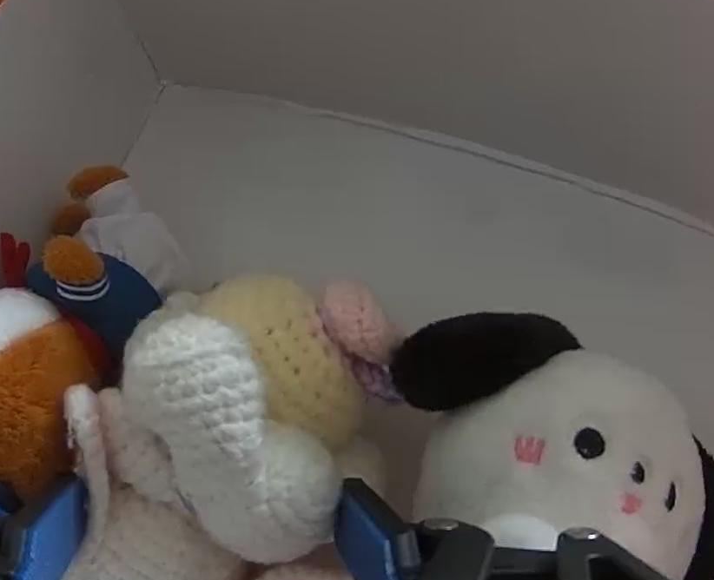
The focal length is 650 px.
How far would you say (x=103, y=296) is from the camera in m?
0.160

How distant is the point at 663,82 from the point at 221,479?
165 millimetres

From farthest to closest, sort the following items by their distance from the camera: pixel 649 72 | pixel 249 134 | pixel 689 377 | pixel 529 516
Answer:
pixel 249 134, pixel 689 377, pixel 649 72, pixel 529 516

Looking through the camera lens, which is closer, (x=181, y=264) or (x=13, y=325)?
(x=13, y=325)

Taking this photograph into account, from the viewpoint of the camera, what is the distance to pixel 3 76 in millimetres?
157

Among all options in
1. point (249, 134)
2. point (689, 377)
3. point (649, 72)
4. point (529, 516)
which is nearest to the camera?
point (529, 516)

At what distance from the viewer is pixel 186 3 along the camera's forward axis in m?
0.200

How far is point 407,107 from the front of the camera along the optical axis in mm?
229

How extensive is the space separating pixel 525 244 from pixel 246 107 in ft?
0.390

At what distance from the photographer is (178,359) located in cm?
13.0

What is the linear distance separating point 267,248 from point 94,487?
0.368 ft

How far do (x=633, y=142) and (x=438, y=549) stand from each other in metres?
0.164

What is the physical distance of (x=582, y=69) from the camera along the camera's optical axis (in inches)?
7.12

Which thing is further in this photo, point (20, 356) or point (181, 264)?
point (181, 264)

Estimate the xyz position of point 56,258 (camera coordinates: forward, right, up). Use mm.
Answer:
(158, -79, 9)

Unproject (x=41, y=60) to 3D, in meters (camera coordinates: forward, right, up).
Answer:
(0.171, -0.092, 0.073)

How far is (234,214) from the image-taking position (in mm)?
229

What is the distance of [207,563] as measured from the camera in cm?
14.1

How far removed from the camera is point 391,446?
189mm

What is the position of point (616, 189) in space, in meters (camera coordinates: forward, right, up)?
(0.228, 0.099, 0.038)

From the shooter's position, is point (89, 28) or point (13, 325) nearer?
point (13, 325)

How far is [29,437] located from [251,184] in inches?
5.13
